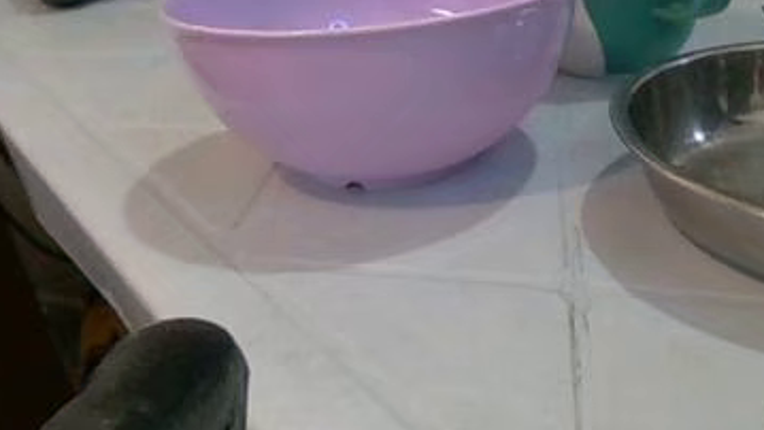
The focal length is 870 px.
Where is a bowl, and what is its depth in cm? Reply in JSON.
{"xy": [371, 43], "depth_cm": 24.3}
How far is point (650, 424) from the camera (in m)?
0.194
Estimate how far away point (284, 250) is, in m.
0.277
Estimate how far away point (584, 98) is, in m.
0.368
